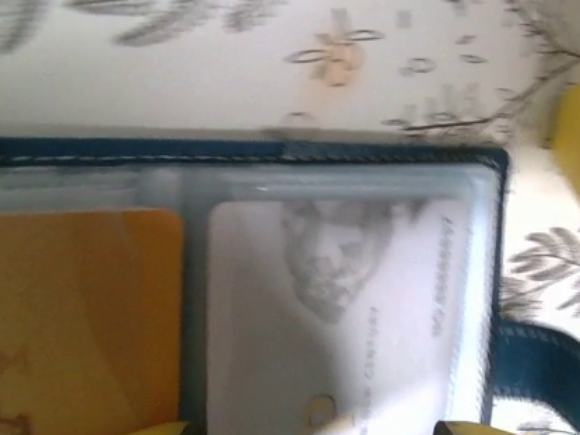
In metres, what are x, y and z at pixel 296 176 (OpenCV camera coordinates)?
(0.001, -0.007, 0.096)

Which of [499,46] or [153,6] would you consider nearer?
[153,6]

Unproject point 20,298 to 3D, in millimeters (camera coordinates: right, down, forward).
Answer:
(-38, 11, 76)

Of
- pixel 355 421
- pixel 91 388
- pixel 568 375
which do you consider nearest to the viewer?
pixel 91 388

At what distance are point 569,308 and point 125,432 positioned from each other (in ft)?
0.396

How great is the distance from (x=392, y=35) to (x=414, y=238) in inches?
1.57

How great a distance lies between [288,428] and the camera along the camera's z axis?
0.099m

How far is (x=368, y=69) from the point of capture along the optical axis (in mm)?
106

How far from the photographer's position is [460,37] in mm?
115

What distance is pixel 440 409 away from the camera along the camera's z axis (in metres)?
0.118

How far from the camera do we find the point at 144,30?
0.284 feet

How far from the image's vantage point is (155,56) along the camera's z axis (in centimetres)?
8.8

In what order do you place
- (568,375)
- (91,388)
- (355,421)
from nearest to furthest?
(91,388) → (355,421) → (568,375)

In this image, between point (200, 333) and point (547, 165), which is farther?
point (547, 165)

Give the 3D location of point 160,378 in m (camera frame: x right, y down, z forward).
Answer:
(-0.021, 0.026, 0.087)

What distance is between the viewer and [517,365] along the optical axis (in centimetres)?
13.4

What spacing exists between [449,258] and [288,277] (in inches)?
1.56

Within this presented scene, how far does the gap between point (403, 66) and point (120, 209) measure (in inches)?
2.44

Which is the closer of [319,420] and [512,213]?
[319,420]

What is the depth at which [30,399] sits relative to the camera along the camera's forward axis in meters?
0.078

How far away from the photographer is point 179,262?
8.7cm
